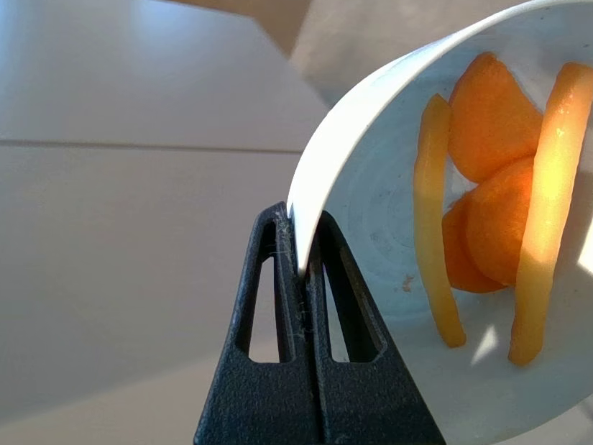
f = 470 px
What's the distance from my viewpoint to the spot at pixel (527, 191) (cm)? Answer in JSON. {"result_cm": 17}
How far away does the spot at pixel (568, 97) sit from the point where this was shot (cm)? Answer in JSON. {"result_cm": 15}
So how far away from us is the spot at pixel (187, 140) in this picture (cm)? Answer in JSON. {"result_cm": 43}
